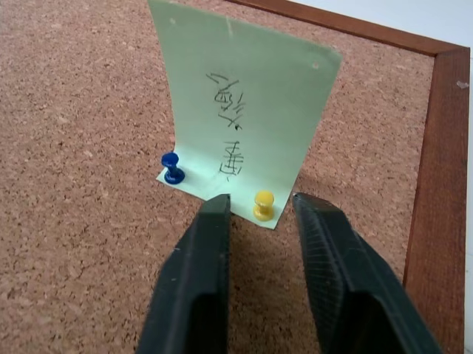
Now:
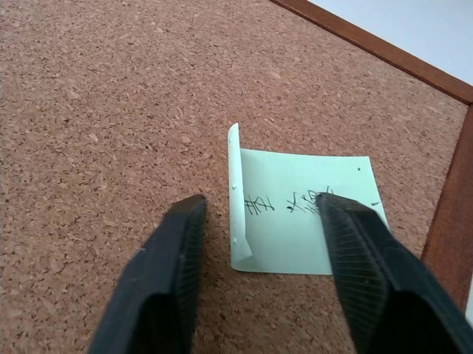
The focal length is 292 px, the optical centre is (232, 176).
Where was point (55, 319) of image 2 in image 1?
[82, 319]
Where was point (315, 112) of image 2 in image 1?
hidden
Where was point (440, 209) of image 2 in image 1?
[424, 154]
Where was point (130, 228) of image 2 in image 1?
[136, 226]
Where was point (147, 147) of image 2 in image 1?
[139, 152]
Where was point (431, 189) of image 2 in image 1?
[413, 138]
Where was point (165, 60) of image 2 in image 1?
[142, 73]
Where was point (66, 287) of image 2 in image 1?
[88, 289]
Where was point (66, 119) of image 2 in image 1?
[60, 143]
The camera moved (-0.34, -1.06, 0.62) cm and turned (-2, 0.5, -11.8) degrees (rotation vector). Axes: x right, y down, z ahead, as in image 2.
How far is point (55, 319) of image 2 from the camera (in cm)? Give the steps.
Match in image 1: (82, 319)
Lens distortion: small
With the camera's turn undone = (82, 319) rotated by (2, -0.5, 11.8) degrees = (56, 274)
Disparity in y = 274 - 319 = -45 px
Pixels from centre = 274 - 176 = 98 px
Depth = (focal length * move down - pixels from centre * move ahead) / disparity = (292 * (-1.06) - 98 * 0.62) / (-45) = (-309.52 - 60.76) / (-45) = -370.28 / (-45) = 8.2 cm
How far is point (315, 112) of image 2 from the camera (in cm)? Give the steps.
Match in image 1: hidden, so can't triangulate
Depth by eye ≈ 14.1 cm
